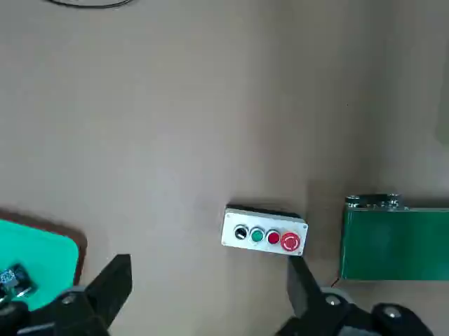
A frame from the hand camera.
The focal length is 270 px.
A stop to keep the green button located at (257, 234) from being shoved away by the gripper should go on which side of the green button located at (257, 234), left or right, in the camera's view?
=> Right.
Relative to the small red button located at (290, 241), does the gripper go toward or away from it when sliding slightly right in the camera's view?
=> Toward.
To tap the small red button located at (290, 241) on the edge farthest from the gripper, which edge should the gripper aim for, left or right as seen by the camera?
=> Right.
